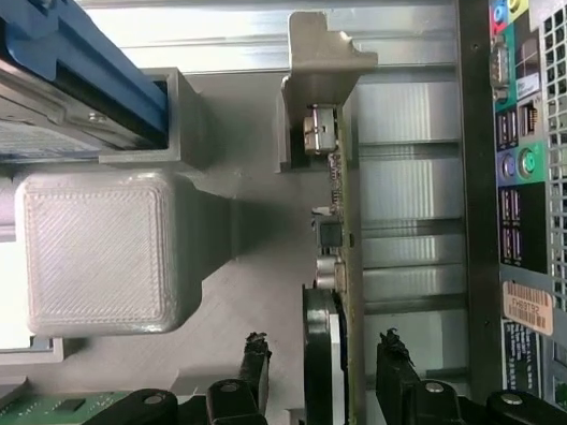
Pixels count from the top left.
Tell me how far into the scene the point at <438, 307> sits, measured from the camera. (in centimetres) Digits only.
21.7

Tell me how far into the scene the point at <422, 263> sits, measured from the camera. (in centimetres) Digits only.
21.7

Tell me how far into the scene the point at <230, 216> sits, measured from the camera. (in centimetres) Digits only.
20.9

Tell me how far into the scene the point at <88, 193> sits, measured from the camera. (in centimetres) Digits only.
7.2

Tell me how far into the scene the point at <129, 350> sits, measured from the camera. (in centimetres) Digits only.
21.2

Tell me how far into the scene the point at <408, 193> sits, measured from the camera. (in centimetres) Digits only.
21.7

